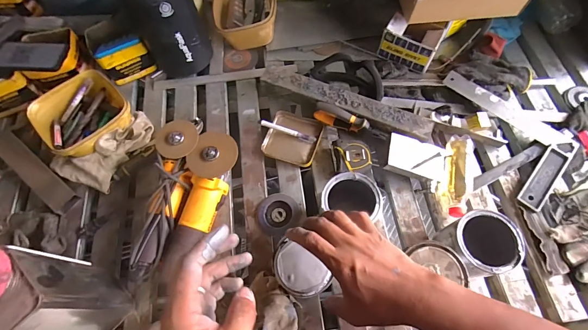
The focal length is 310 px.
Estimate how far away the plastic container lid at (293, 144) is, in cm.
70.6
